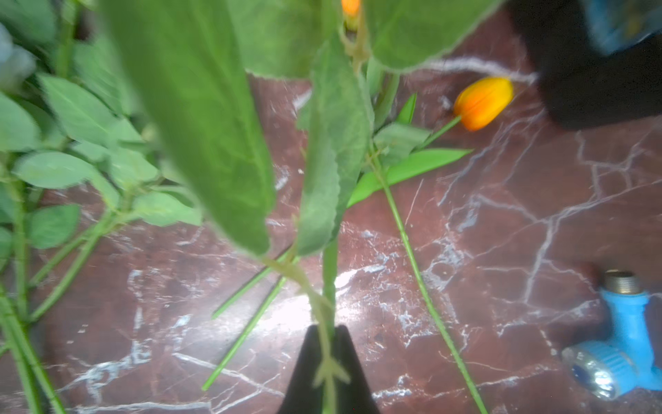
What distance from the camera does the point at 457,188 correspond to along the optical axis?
0.755 feet

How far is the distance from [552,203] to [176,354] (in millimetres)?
402

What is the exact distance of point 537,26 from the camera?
20.3 centimetres

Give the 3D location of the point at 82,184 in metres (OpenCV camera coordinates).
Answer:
(-0.239, -0.018, 0.229)

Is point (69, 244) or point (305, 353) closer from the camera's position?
point (305, 353)

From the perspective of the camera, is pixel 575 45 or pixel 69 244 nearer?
pixel 575 45

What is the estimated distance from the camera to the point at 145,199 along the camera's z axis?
0.707ft

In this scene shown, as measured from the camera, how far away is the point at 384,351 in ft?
0.77

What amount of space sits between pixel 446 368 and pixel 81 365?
14.53 inches

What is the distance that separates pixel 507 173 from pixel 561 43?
0.338 ft

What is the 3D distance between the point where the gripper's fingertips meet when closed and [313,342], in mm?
16

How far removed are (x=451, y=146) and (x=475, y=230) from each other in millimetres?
82

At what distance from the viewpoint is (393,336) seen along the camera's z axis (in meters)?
0.23

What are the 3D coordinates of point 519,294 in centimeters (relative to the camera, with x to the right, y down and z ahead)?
(19.5, 8.5, 23.3)

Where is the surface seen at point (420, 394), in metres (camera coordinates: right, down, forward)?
(0.097, 0.181, 0.235)

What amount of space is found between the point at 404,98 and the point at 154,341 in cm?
33.6

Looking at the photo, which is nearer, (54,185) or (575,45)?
(575,45)

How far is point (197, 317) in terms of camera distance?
233mm

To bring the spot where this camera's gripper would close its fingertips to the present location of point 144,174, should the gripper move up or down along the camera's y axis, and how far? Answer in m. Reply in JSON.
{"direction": "up", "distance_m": 0.074}

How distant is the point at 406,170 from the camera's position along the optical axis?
215 millimetres

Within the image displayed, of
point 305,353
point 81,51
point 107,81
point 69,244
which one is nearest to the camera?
point 305,353

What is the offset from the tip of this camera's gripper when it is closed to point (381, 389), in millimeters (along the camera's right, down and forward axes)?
(57, 125, 140)

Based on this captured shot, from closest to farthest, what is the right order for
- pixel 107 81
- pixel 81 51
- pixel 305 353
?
pixel 305 353 < pixel 107 81 < pixel 81 51

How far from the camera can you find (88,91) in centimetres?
17.8

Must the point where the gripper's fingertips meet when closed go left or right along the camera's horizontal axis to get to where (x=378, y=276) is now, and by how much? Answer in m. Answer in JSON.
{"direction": "right", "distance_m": 0.053}

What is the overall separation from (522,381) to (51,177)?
1.610 feet

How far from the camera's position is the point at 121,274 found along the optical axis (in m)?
0.23
